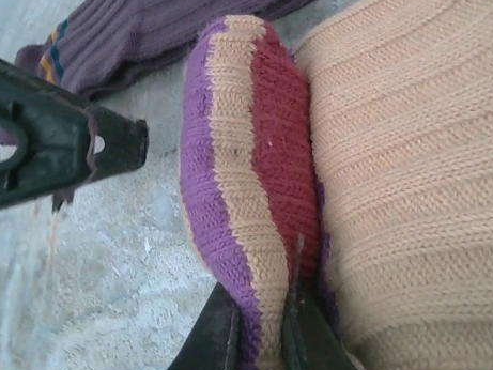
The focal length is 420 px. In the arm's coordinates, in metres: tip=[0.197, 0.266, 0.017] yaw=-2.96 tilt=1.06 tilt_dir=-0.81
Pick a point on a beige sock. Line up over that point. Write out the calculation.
Beige sock: at (442, 166)
Spot straight below the gripper: (278, 298)
Gap right in the picture ≈ 0.043 m
Gap up in the picture ≈ 0.023 m
Picture right, in the arm's axes = (cos(yaw), sin(yaw)) = (cos(-2.96), sin(-2.96)) = (-0.984, -0.181)
Picture up, in the arm's axes = (-sin(yaw), cos(yaw)) = (0.181, -0.984)
Move = gap right · picture right + gap up · picture up = 0.043 · (-0.984, -0.181) + 0.023 · (0.181, -0.984) = (-0.038, -0.030) m
Goal = tip + move = (0.197, 0.266) + (-0.038, -0.030) = (0.159, 0.236) m
Distance to move = √((-0.038)² + (-0.030)²) = 0.048 m
Already lined up (within 0.02 m)? 0.048 ≥ 0.02, so no
